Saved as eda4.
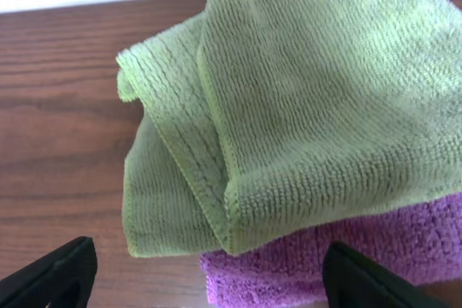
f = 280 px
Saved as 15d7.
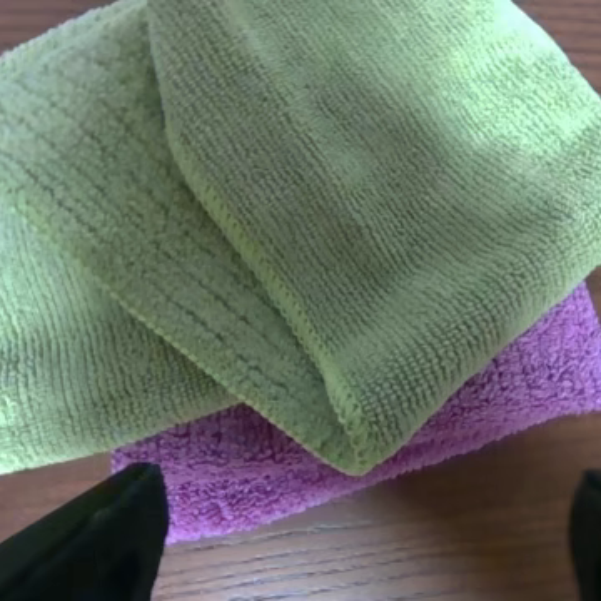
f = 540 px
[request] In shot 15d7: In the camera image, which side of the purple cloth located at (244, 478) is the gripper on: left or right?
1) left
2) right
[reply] 2)
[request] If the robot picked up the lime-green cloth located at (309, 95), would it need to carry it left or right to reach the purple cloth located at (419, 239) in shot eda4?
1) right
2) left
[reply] 1)
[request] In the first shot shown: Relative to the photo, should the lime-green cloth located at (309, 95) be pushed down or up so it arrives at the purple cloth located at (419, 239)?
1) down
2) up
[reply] 1)
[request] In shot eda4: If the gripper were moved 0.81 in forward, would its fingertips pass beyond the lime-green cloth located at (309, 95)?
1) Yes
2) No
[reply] 2)
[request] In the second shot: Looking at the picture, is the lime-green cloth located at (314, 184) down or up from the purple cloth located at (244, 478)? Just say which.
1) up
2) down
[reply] 1)
